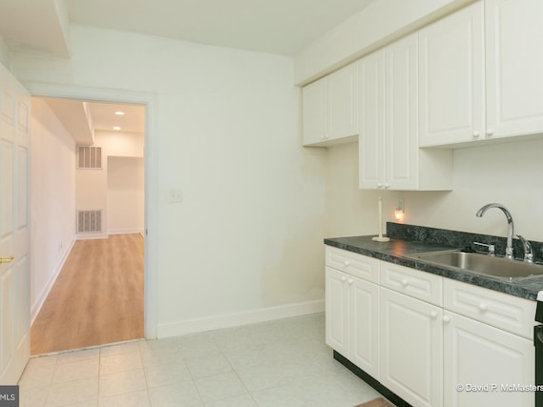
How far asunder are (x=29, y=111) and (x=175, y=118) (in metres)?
1.08

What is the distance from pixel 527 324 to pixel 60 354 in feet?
10.0

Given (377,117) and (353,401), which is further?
(377,117)

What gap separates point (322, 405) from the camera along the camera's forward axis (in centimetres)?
211

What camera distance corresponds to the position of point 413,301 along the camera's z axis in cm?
193

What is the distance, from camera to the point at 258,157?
3.43 metres

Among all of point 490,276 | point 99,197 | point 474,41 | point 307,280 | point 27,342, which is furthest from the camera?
point 99,197

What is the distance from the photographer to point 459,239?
241 cm

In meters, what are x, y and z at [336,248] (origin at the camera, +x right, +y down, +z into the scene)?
(0.46, 0.32, 2.53)

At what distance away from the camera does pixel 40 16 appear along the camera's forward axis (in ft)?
6.69

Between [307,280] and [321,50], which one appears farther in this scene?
[307,280]

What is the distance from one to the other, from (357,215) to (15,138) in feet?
9.03

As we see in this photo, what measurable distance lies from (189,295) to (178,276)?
20 centimetres

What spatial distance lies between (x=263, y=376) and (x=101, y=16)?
2882 mm

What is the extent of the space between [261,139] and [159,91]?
1027mm

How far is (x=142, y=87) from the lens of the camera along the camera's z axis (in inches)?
116

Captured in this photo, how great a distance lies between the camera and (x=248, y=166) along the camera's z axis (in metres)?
3.39

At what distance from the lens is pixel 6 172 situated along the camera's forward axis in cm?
203

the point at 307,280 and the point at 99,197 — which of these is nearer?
the point at 307,280

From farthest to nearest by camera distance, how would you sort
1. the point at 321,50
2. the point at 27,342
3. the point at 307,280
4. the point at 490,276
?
the point at 307,280, the point at 321,50, the point at 27,342, the point at 490,276

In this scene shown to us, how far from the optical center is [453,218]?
2.47 m

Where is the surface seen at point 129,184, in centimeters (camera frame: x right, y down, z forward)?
(-403, -54, 983)

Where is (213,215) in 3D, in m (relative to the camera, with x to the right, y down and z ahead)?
(-0.54, 0.12, 3.25)
